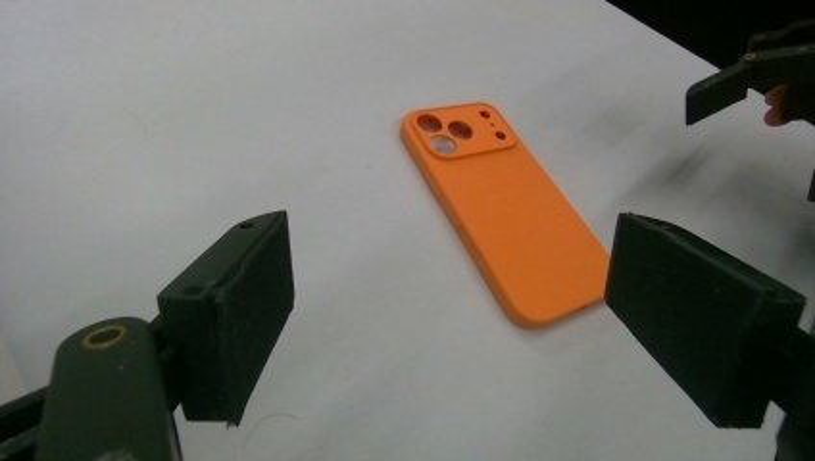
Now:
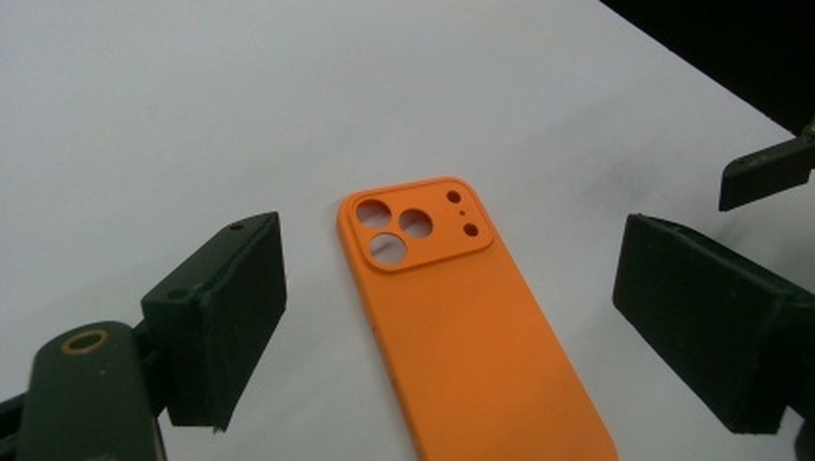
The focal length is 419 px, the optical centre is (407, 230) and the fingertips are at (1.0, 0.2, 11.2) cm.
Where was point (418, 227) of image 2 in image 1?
[462, 132]
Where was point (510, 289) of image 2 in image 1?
[533, 173]
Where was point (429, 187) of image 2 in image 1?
[466, 107]
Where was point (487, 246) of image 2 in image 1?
[513, 145]
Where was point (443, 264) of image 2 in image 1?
[484, 155]
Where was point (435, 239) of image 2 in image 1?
[475, 140]
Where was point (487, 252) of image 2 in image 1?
[514, 149]
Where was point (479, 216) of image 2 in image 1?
[505, 126]
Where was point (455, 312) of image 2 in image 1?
[497, 185]
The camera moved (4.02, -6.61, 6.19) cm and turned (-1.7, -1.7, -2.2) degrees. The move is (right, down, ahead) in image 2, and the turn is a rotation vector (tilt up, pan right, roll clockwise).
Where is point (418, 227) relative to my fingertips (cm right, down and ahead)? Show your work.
Match in image 1: (462, 132)
Lens distortion: small
With the camera's turn undone = (462, 132) rotated by (1.7, 1.7, 2.2) degrees = (479, 121)
Disparity in y = 121 − 227 = -106 px
Pixels from centre = 121 − 230 = -109 px
Depth = (focal length × move down − pixels from centre × move ahead) ÷ disparity = (419 × (-6.61) − (-109) × 6.19) ÷ (-106) = (-2769.59 − (-674.71)) ÷ (-106) = -2094.88 ÷ (-106) = 19.8 cm
Right of the camera = (x − centre x) × depth ÷ focal length = (418 − 407) × 19.8 ÷ 419 = 0.5 cm
Down from the camera = (y − centre y) × depth ÷ focal length = (227 − 230) × 19.8 ÷ 419 = -0.1 cm
From the fingertips = (right, down, depth) − fingertips = (0.5, -0.1, 19.8) − (1.0, 0.2, 11.2) = (-0.5, -0.3, 8.6) cm
Between the fingers? no
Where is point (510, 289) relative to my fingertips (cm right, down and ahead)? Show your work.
Match in image 1: (533, 173)
Lens distortion: small
With the camera's turn undone = (533, 173) rotated by (1.7, 1.7, 2.2) degrees = (550, 165)
Disparity in y = 165 − 289 = -124 px
Pixels from centre = 165 − 230 = -65 px
Depth = (focal length × move down − pixels from centre × move ahead) ÷ disparity = (419 × (-6.61) − (-65) × 6.19) ÷ (-124) = (-2769.59 − (-402.35)) ÷ (-124) = -2367.24 ÷ (-124) = 19.1 cm
Right of the camera = (x − centre x) × depth ÷ focal length = (510 − 407) × 19.1 ÷ 419 = 4.7 cm
Down from the camera = (y − centre y) × depth ÷ focal length = (289 − 230) × 19.1 ÷ 419 = 2.7 cm
From the fingertips = (right, down, depth) − fingertips = (4.7, 2.7, 19.1) − (1.0, 0.2, 11.2) = (3.7, 2.5, 7.9) cm
Between the fingers? no
